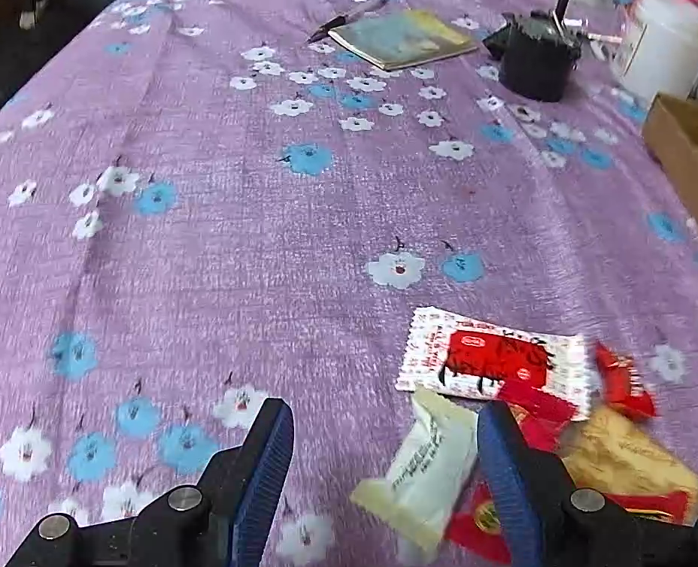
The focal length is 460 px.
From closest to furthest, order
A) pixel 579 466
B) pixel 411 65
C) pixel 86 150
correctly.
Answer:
pixel 579 466 → pixel 86 150 → pixel 411 65

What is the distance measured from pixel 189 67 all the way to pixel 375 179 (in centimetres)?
19.4

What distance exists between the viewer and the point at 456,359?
0.574 ft

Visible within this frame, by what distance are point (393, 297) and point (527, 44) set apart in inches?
9.20

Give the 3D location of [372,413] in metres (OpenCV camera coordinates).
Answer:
(0.009, 0.049, 0.170)

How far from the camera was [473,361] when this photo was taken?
0.17m

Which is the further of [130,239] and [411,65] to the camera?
[411,65]

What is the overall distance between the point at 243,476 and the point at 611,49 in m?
0.50

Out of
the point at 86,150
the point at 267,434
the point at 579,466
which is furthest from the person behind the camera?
the point at 86,150

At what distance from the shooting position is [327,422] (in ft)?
0.55

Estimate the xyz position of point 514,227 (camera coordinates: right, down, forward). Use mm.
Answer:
(86, -30, 231)

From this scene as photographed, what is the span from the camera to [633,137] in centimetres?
29.7

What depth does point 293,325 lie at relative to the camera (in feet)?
0.63

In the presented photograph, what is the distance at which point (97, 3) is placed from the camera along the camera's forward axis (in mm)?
1037

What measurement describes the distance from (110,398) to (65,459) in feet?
0.11

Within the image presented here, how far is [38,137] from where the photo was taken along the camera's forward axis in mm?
254

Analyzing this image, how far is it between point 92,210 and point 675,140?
1.218 ft

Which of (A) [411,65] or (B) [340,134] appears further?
(A) [411,65]

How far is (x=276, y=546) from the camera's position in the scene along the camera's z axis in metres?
0.14

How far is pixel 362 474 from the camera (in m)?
0.16

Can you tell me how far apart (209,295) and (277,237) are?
0.04 m

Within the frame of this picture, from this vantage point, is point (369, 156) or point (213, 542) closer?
point (213, 542)

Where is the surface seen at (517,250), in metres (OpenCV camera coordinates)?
(0.085, -0.017, 0.223)
